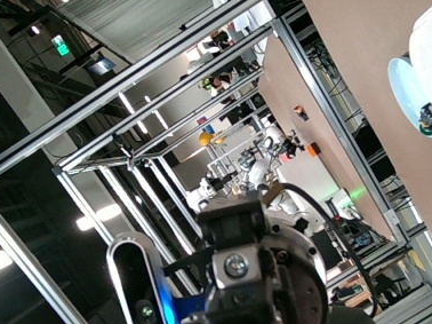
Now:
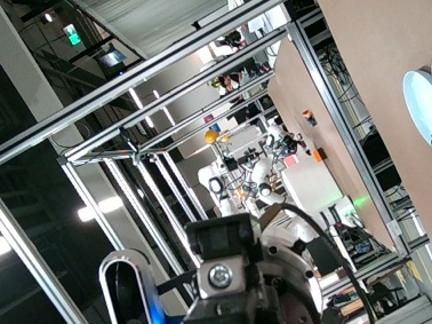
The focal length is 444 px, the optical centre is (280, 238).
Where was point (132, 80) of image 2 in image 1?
[121, 85]
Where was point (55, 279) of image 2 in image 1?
[58, 290]
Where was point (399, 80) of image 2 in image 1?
[384, 68]
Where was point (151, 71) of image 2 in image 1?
[139, 75]
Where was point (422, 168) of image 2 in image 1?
[413, 155]
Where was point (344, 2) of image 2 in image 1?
out of view
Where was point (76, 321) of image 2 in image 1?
out of view
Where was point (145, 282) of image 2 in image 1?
moved
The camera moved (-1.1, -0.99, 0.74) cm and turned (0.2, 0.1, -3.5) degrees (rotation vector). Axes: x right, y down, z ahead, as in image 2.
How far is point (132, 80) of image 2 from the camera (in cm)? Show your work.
Same point in image 1: (121, 85)
Lens distortion: small
Corrected for the turn = (121, 85) rotated by (-0.2, -0.1, 3.5) degrees = (130, 77)
Disparity in y = 77 - 80 = -3 px, too small to triangulate
Depth by eye ≈ 143.1 cm
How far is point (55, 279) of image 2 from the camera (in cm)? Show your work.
Same point in image 1: (58, 290)
Lens distortion: small
Corrected for the turn = (58, 290) rotated by (-0.2, -0.1, 3.5) degrees = (54, 278)
Disparity in x = 54 - 55 = -1 px, too small to triangulate
Depth by eye ≈ 140.3 cm
